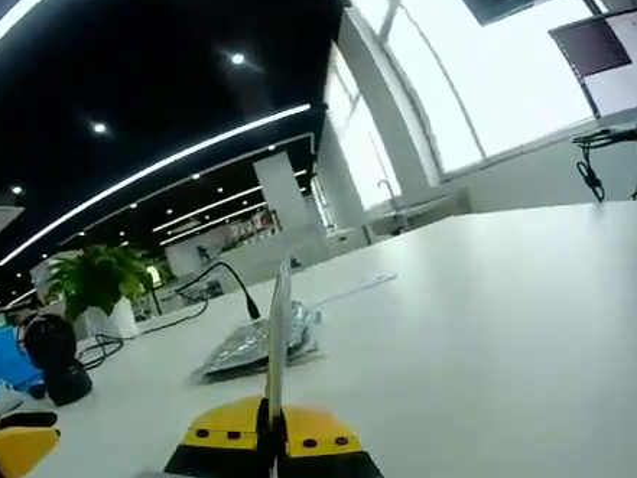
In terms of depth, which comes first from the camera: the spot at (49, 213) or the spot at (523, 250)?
The spot at (523, 250)
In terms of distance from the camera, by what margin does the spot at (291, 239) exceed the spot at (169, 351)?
0.75 m
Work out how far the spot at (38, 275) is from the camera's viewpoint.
3.74 m
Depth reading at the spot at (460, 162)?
1.83 m
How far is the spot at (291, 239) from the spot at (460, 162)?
1.32 m
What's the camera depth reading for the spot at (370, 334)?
0.30 m
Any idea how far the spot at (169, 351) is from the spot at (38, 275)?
5.77 m
